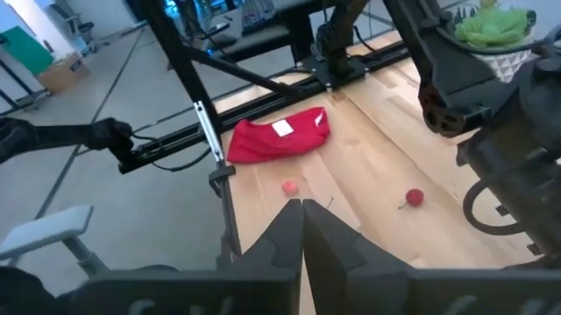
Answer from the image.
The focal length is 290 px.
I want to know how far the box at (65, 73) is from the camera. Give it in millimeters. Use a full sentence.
The estimated depth of the box at (65, 73) from the camera is 4402mm.
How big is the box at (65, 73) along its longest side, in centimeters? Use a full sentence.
The actual length of the box at (65, 73) is close to 68.8cm.
